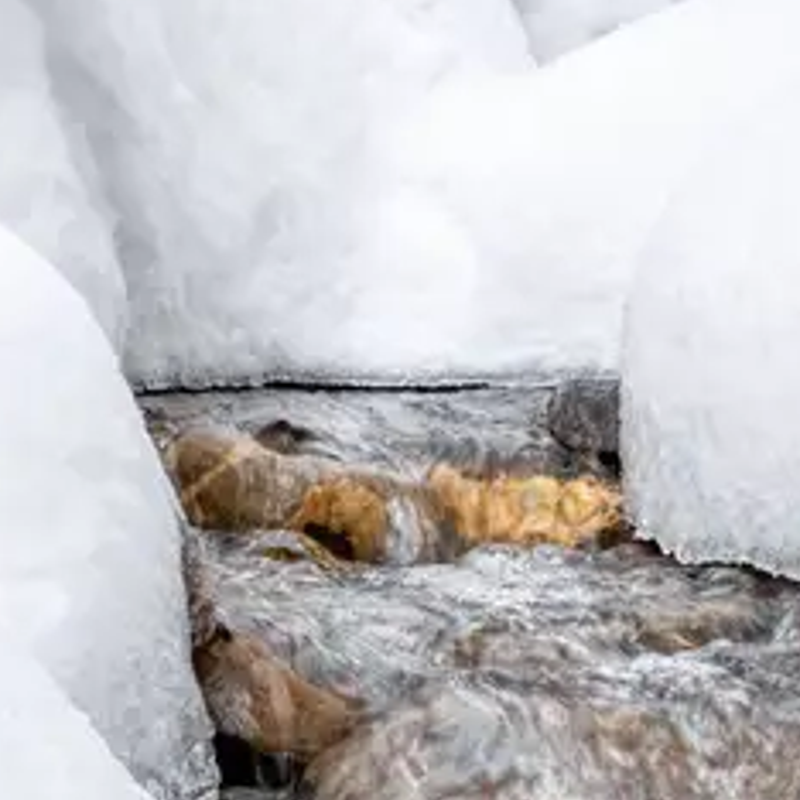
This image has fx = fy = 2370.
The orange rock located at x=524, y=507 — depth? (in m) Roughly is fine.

3.62 m

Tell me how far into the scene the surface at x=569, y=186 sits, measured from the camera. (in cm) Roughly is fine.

492 cm

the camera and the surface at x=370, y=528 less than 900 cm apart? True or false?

true

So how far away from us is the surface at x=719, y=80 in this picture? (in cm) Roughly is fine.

492 cm

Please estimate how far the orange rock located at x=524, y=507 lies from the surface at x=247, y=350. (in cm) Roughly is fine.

149 cm

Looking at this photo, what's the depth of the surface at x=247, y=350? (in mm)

4964 mm

